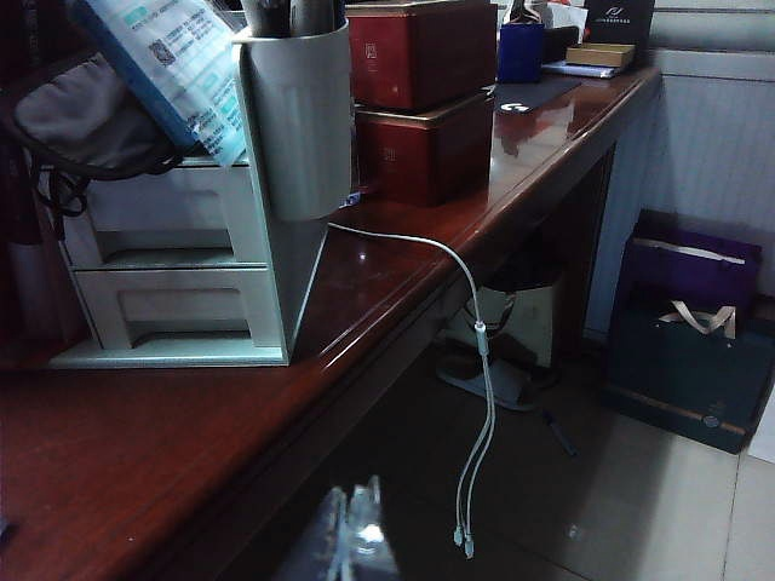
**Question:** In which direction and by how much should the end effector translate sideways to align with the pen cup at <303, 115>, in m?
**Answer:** For the pen cup at <303, 115>: 0.035 metres to the left.

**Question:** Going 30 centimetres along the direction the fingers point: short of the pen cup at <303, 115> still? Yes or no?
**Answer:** No.

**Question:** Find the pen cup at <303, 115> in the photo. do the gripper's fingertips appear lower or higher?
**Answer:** In the photo, the gripper's fingertips appear lower than the pen cup at <303, 115>.

